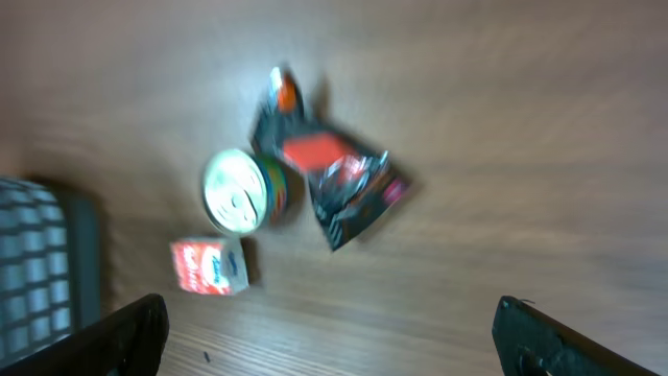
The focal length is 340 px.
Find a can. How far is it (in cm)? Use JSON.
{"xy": [244, 187], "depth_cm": 28.4}
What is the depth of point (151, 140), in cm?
37.3
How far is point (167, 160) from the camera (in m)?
0.37
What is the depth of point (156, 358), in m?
0.09
